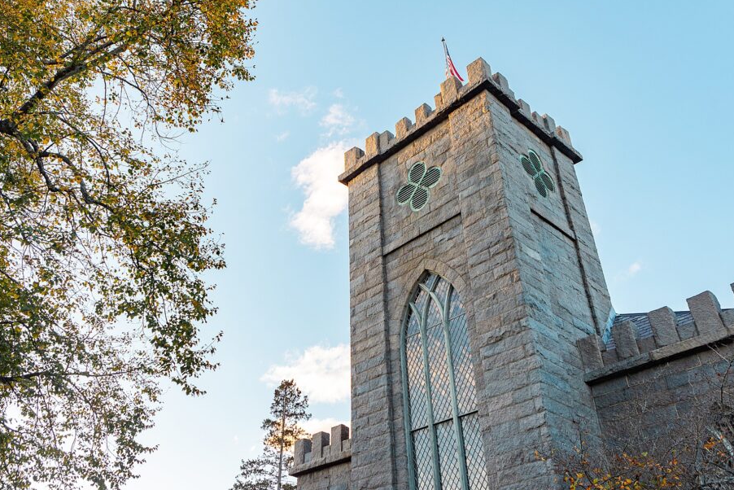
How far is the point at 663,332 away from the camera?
11107 mm

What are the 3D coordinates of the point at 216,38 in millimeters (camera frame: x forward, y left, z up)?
(10095, 2263, 3111)

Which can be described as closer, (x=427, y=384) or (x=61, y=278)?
(x=61, y=278)

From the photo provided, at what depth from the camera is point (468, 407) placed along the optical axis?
11.9 m

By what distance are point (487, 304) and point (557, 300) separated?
148cm

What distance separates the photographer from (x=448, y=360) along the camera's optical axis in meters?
12.6

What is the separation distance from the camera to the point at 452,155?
14.8 metres

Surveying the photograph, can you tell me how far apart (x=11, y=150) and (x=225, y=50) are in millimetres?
3397

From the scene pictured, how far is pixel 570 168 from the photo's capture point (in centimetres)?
1679

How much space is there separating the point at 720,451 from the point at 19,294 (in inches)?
365

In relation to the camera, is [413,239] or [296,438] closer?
[413,239]

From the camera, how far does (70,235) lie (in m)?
9.25

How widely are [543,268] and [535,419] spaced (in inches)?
130

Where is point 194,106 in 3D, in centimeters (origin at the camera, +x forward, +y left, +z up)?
(1029, 266, 213)

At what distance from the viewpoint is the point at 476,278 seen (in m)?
12.6

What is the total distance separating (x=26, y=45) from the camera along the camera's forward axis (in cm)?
889

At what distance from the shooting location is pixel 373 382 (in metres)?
13.5

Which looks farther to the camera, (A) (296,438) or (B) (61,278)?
(A) (296,438)

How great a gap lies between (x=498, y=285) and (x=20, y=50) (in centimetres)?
832

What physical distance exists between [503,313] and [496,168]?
3.18m

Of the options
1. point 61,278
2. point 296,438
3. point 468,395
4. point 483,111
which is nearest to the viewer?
point 61,278

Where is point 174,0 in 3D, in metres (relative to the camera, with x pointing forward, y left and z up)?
(10.05, 2.89, 3.68)

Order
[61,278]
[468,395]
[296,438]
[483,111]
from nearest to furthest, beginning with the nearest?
[61,278] → [468,395] → [483,111] → [296,438]
